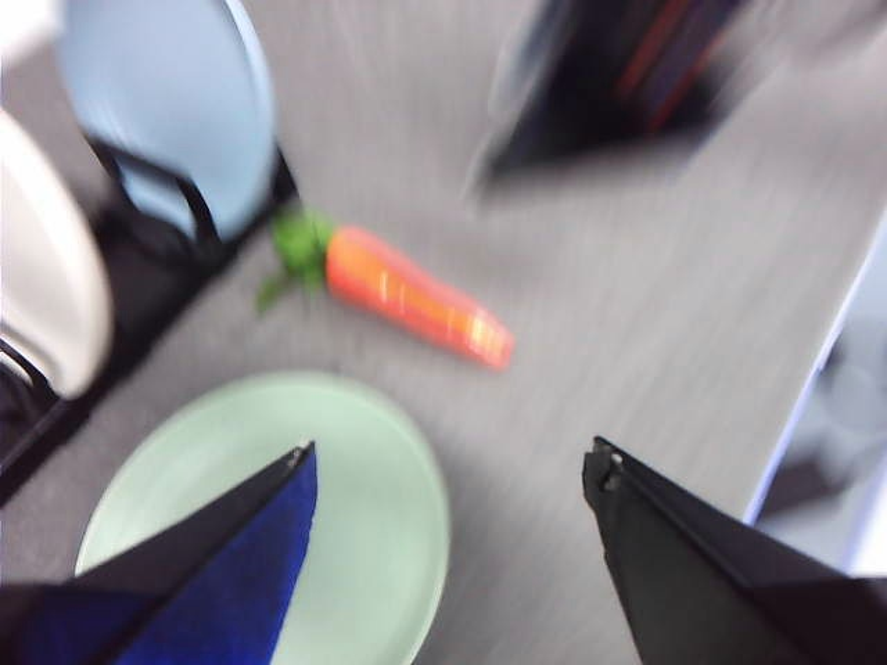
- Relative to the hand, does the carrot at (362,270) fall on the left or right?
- Should be left.
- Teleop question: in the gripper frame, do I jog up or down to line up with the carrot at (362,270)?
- In the gripper's frame, pointing straight at the carrot at (362,270) requires the gripper to move down.
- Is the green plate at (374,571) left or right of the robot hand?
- From what I can see, left.
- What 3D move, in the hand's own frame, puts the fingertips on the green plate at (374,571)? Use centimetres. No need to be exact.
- You'd move 4 centimetres left, 17 centimetres down and 16 centimetres forward.
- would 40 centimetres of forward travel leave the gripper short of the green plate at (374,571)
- No.
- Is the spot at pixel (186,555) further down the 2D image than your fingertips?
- Yes.
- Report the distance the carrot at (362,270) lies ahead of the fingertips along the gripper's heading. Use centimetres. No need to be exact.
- Roughly 29 centimetres.
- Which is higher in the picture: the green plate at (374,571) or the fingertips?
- The fingertips are higher in the picture.
